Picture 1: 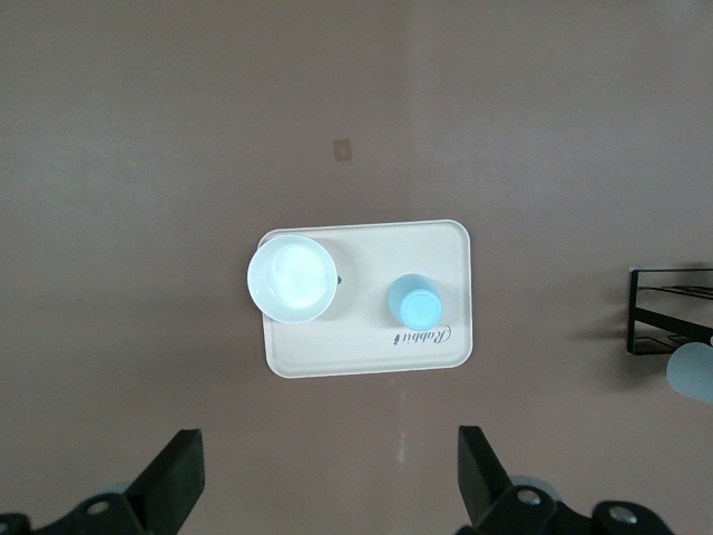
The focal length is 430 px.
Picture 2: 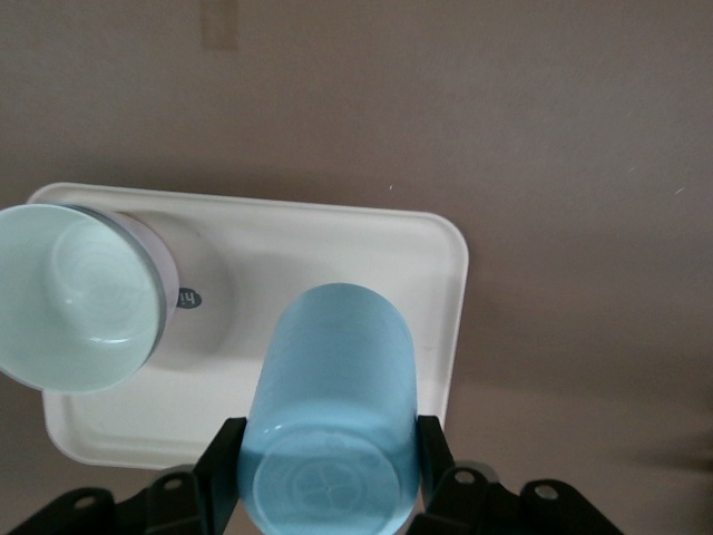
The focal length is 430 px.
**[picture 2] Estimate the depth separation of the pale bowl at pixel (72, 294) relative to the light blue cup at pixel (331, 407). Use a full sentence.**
The distance from the camera to the pale bowl at pixel (72, 294) exceeds that to the light blue cup at pixel (331, 407) by 0.170 m.

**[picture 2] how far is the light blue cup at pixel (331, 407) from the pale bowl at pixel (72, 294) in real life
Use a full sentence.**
The segment joining the pale bowl at pixel (72, 294) and the light blue cup at pixel (331, 407) has a length of 0.257 m.

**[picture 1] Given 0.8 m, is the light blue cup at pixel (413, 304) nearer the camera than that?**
yes

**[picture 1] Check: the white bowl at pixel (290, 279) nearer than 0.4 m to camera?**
no

